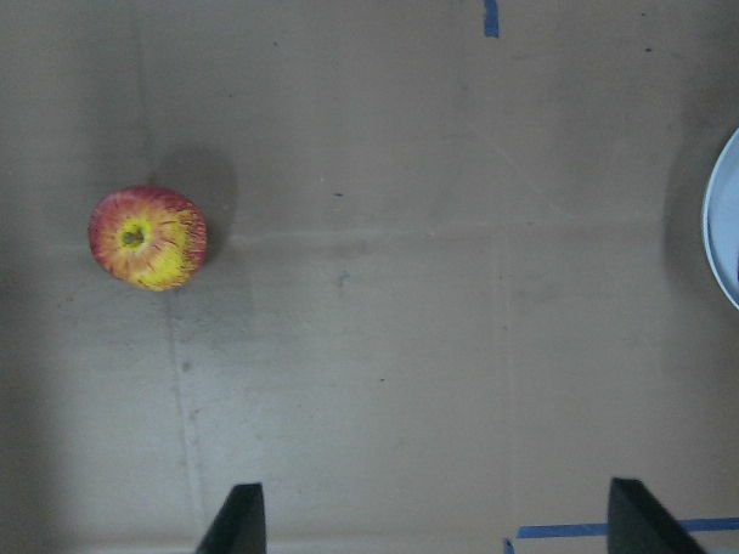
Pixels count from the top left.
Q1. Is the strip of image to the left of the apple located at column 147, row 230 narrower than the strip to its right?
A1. yes

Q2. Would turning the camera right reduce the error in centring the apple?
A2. no

